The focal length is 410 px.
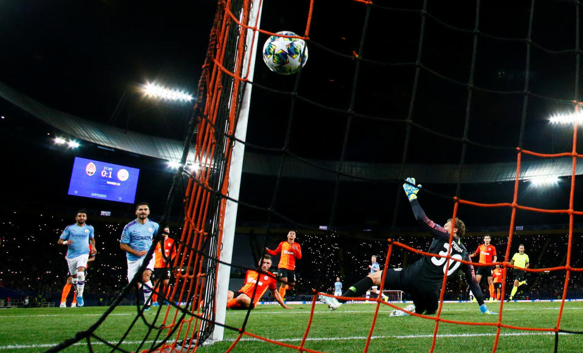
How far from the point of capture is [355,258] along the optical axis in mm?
21328

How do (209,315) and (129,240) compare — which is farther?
(129,240)

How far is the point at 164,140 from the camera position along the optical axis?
1719cm

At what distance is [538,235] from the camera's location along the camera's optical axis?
20.3m

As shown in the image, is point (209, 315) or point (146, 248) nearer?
point (209, 315)

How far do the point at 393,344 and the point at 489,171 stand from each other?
16.9 m

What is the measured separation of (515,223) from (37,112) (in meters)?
21.0

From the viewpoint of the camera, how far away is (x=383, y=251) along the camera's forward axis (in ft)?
72.5

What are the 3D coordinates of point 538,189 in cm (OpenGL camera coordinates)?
(1136, -59, -1905)

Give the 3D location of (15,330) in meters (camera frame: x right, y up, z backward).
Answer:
(-2.39, -1.33, -3.59)

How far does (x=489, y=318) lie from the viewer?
524cm

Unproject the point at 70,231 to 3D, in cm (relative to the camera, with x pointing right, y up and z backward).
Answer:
(-380, -94, -712)

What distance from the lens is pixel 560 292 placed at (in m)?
17.9

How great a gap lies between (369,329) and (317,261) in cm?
1781

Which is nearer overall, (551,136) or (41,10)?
(41,10)

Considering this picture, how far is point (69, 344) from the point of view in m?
1.60

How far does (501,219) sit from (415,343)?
2012cm

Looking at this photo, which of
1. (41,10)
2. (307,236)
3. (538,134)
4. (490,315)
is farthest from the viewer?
(307,236)

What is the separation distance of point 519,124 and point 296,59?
14.3m

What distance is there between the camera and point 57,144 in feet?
46.3

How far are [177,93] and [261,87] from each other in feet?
42.5

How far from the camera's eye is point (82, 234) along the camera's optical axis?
7.18m

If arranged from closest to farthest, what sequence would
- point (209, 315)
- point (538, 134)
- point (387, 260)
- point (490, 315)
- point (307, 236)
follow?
1. point (387, 260)
2. point (209, 315)
3. point (490, 315)
4. point (538, 134)
5. point (307, 236)
